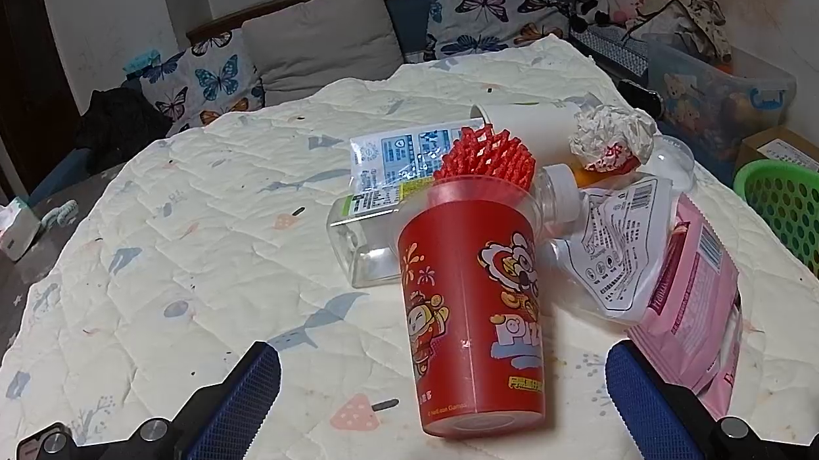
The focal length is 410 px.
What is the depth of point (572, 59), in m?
0.559
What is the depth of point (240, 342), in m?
0.246
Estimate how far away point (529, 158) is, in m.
0.214
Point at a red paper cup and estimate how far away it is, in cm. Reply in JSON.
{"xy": [468, 230], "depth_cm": 19.2}
